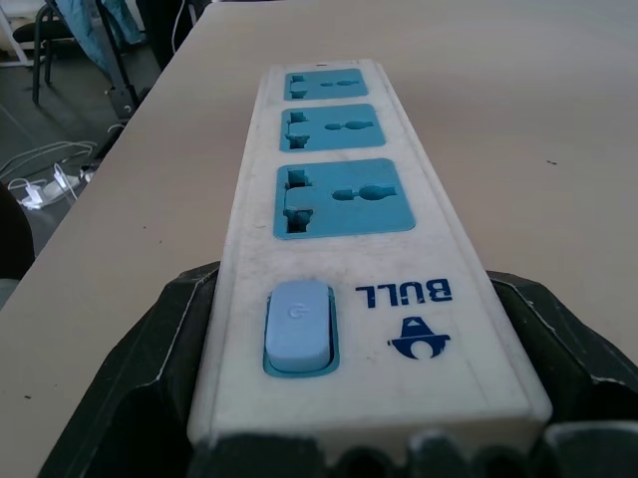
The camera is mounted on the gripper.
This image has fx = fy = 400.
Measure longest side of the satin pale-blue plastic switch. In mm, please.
16 mm
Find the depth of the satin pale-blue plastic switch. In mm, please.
65 mm
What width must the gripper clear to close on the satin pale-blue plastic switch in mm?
10 mm
